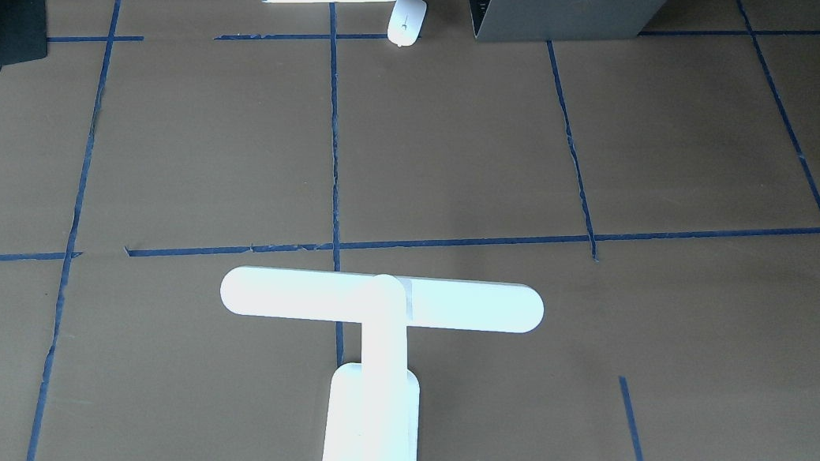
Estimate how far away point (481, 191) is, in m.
0.884
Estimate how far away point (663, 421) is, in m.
0.751
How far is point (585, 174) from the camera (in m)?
0.907
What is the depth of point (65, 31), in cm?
97.4
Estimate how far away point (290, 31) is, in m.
1.004
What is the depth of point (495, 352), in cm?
78.2
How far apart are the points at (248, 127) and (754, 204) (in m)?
0.843
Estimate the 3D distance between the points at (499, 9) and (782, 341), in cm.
66.6
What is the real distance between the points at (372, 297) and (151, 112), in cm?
62.9
